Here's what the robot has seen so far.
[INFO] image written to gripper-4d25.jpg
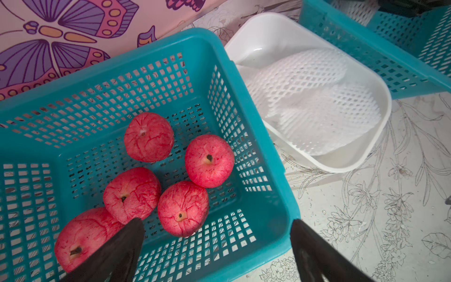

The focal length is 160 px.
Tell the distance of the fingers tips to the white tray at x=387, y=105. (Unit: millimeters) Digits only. 285
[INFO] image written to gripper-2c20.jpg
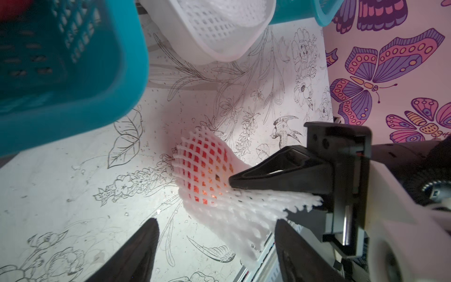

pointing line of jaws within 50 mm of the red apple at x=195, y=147 Yes
